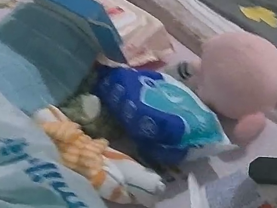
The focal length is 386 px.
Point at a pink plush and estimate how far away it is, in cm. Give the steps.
Position in the image: (240, 78)
Opposite edges: (212, 37), (272, 109)
Size in the image = √((272 - 212)² + (109 - 37)²) = 94 px
Physical size ≈ 9.6 cm
Depth = focal length × physical size / size in the image = 386 × 9.6 / 94 = 39.4 cm
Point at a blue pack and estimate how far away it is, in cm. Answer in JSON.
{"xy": [158, 114], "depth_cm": 30.8}
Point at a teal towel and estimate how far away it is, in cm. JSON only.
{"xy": [24, 53], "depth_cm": 36.2}
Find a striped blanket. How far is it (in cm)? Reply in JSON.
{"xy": [188, 11], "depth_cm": 49.9}
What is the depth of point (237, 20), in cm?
51.1
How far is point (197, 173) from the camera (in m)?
0.35
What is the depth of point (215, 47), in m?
0.38
